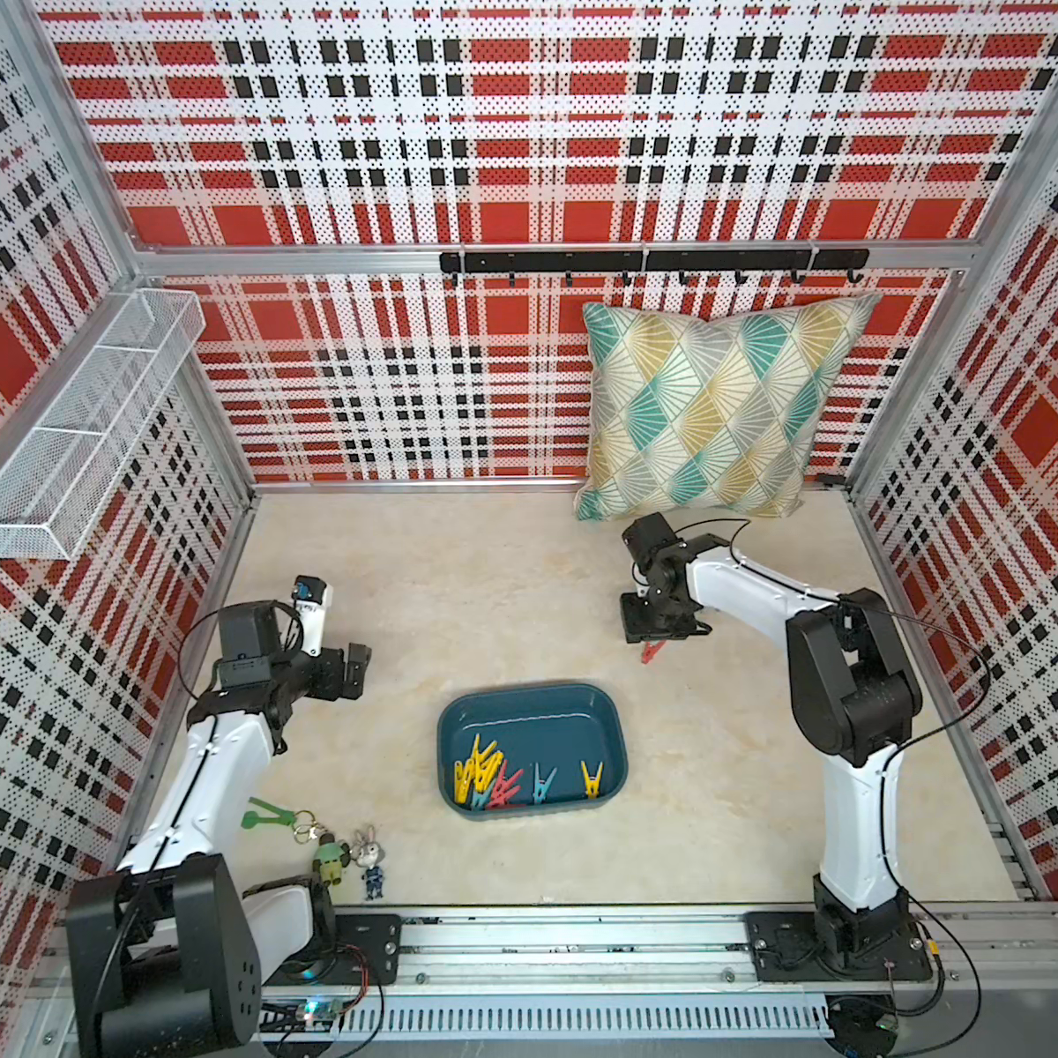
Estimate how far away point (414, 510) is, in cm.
123.6
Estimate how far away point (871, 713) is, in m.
0.563
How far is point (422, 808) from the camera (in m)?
0.865
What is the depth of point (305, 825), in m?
0.838
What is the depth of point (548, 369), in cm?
110.9
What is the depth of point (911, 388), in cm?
107.3
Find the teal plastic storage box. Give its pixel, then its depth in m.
(581, 721), 0.933 m
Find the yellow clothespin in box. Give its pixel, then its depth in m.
(479, 771), 0.867 m
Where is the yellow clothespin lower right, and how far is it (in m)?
(592, 783), 0.866 m
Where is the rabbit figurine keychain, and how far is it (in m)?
(368, 854), 0.797 m
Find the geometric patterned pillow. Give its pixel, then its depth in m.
(718, 413), 0.956 m
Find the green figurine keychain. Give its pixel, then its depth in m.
(334, 855), 0.807 m
